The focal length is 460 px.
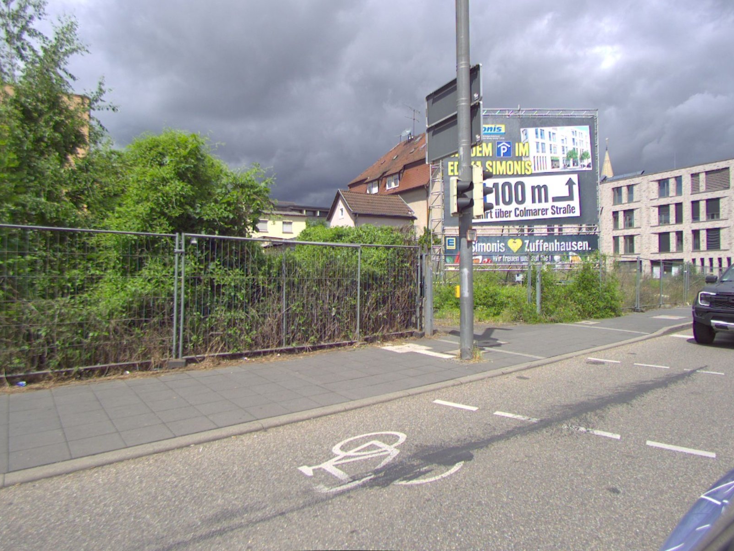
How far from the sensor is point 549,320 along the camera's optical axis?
13.4 meters

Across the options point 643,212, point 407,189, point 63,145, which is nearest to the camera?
point 63,145

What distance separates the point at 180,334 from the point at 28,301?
1982 mm

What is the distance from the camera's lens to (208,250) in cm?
789

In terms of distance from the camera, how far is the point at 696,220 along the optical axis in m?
56.4

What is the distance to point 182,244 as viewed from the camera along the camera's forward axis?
7.50 metres

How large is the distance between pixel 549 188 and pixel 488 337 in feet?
31.6

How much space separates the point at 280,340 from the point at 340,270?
72.3 inches

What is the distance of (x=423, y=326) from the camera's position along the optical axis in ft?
34.1

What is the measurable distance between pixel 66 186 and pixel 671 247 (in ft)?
221

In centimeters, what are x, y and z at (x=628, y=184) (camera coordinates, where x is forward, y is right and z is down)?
(6324, 3550, -1188)

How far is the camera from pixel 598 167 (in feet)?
58.4

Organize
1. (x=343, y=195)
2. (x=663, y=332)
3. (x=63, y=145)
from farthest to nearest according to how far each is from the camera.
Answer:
(x=343, y=195) > (x=663, y=332) > (x=63, y=145)

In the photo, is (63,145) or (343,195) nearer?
(63,145)

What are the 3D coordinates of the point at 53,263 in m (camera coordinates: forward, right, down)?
(7.64, -5.40, -0.19)

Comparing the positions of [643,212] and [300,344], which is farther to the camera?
[643,212]

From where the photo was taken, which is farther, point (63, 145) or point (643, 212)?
point (643, 212)

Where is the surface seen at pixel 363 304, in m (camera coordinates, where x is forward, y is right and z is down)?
(9.18, -0.08, 0.56)

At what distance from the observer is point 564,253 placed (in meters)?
17.7

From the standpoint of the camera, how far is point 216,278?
724cm

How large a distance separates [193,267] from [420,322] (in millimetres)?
5231

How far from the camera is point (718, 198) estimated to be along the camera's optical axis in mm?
54522

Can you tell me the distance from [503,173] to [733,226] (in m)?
51.1
